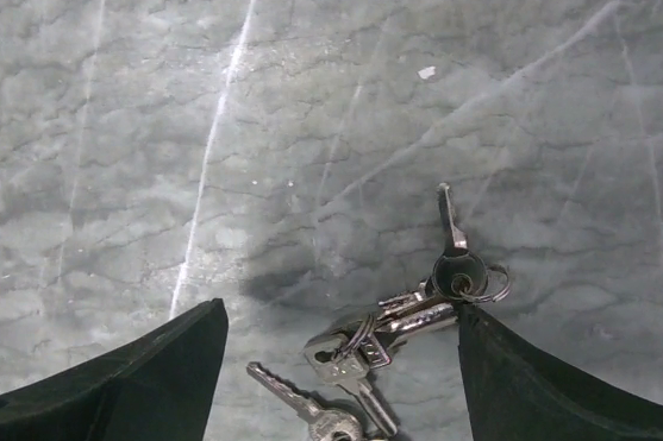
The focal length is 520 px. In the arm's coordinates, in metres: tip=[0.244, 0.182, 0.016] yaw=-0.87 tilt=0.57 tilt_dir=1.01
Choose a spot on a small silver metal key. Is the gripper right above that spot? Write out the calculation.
Small silver metal key: pixel (343, 372)
Spot straight below the gripper: (344, 300)
Gap right in the image ≈ 0.000 m
Gap up in the image ≈ -0.023 m
Image right, in the arm's axes = (cos(yaw), sin(yaw)) = (cos(-0.87), sin(-0.87)) = (0.645, -0.764)
Image up, in the arm's axes = (-sin(yaw), cos(yaw)) = (0.764, 0.645)
Move = gap right × image right + gap up × image up = 0.000 × (0.645, -0.764) + (-0.023) × (0.764, 0.645) = (-0.018, -0.015) m
Goal = tip + move = (0.244, 0.182) + (-0.018, -0.015) = (0.226, 0.167) m
Distance to move = √((-0.018)² + (-0.015)²) = 0.023 m
Lined up (within 0.02 m)? 0.023 ≥ 0.02, so no
